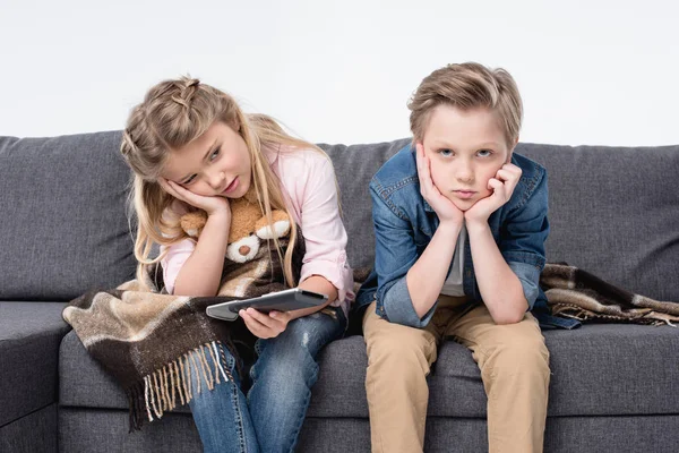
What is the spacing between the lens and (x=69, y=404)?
5.52 feet

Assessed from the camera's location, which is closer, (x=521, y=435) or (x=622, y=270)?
(x=521, y=435)

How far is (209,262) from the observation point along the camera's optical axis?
171 centimetres

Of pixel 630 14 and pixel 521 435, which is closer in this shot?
pixel 521 435

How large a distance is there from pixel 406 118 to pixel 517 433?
1.60m

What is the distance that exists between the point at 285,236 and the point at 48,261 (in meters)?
0.87

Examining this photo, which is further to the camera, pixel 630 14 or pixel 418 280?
pixel 630 14

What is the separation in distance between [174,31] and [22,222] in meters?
0.98

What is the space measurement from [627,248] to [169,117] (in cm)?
128

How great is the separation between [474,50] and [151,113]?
1463 mm

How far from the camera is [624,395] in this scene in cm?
158

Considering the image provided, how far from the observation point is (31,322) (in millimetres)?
1796

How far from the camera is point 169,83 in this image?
1722 mm

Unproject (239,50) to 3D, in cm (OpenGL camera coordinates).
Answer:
(-37, 64, -286)

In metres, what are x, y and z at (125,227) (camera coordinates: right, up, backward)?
(-0.63, 0.00, -2.29)

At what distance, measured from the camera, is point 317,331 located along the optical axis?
63.4 inches

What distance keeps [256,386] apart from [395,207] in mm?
478

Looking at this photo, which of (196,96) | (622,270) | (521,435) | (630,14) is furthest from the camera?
(630,14)

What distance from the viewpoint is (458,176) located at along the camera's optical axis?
154 cm

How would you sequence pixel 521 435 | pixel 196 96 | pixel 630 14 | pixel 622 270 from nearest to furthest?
pixel 521 435, pixel 196 96, pixel 622 270, pixel 630 14

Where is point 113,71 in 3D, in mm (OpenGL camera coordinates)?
(-848, 580, -2945)

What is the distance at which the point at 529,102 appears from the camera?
276 centimetres

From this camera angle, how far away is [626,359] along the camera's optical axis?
1591 millimetres
